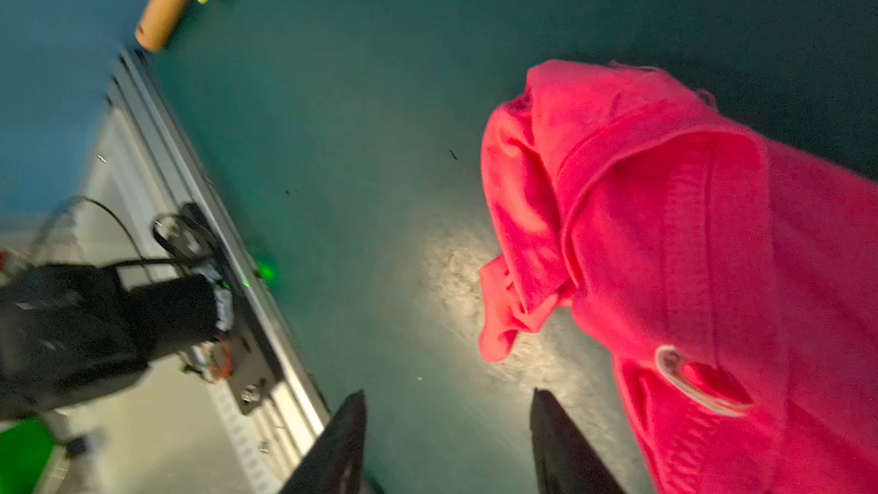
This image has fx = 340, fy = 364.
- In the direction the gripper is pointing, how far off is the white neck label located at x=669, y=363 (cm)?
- approx. 2.9 cm
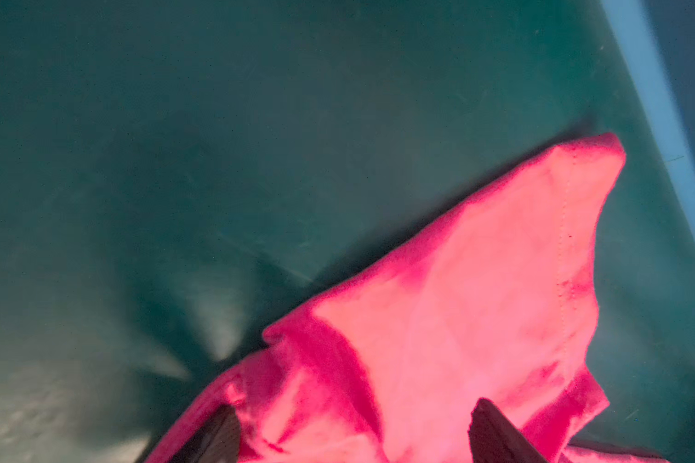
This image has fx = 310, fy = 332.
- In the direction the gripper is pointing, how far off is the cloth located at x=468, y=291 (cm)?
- approx. 4.5 cm
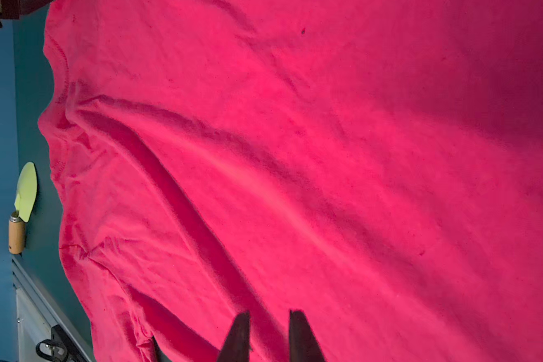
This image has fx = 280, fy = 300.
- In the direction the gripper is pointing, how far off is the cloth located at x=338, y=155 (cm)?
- approx. 9.6 cm
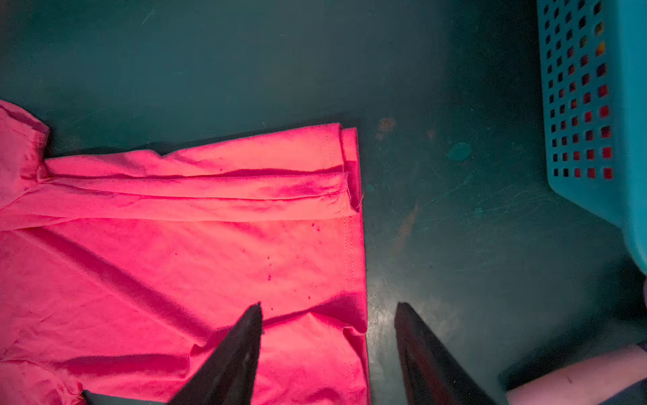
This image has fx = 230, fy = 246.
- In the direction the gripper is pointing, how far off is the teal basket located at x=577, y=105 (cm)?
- approx. 9.1 cm
